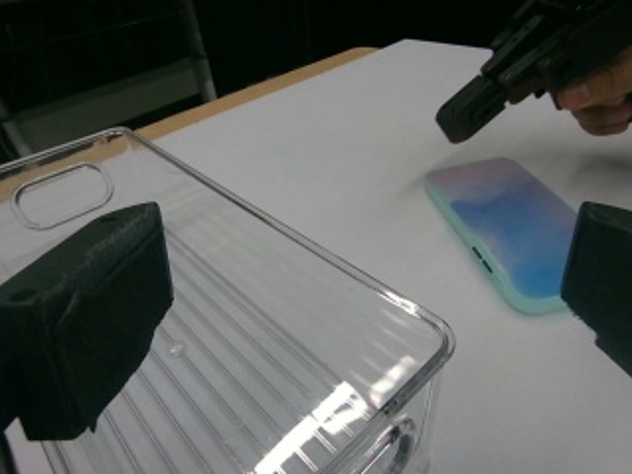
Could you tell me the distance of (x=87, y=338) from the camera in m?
0.070

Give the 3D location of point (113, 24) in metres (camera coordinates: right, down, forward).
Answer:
(-0.806, -0.849, 1.732)

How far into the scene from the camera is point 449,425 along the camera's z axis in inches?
6.85

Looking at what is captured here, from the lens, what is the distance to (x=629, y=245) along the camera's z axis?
7.1 centimetres

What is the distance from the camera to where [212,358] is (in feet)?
0.701

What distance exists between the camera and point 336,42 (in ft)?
4.821

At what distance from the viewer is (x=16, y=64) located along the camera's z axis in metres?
1.537

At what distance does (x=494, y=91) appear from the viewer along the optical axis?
25.8cm

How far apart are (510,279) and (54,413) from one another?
216mm

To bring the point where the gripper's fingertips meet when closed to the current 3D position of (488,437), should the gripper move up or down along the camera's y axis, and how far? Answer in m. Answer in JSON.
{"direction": "down", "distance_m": 0.074}

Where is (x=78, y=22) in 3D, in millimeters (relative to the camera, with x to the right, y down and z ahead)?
(-899, -812, 1647)

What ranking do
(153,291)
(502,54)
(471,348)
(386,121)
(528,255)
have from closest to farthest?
1. (153,291)
2. (471,348)
3. (528,255)
4. (502,54)
5. (386,121)

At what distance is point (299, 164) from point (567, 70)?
8.36 inches

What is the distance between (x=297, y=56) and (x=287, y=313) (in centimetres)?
269.0

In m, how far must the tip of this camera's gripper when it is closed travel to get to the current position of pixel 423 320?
0.030

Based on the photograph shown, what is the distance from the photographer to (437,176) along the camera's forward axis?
32.7cm

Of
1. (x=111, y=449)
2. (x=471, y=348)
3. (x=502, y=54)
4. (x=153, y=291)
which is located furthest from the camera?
(x=502, y=54)

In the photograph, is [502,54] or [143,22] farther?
[143,22]

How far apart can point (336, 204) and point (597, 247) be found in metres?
0.243

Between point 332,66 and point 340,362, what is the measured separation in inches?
22.10

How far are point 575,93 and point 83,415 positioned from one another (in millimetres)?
279

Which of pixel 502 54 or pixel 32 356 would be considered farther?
pixel 502 54

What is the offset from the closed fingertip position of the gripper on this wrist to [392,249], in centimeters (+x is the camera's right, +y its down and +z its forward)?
(3.2, 0.2, 15.7)

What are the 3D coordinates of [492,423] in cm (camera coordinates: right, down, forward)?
(7.3, 7.7, 17.3)

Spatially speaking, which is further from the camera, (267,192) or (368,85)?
(368,85)

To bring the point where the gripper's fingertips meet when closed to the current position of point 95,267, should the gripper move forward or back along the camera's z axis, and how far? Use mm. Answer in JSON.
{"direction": "back", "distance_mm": 39}

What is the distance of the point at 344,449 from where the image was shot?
10.2 cm
